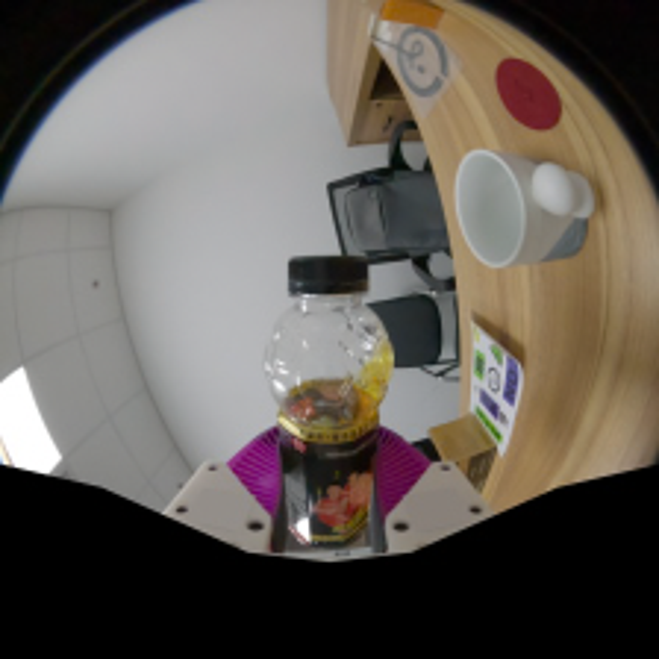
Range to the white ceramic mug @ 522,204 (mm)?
100 mm.

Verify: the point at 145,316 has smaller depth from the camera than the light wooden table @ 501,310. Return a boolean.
false

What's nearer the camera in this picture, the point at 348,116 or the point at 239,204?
It's the point at 348,116.

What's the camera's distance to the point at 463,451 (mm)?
Somewhere near 328 mm.

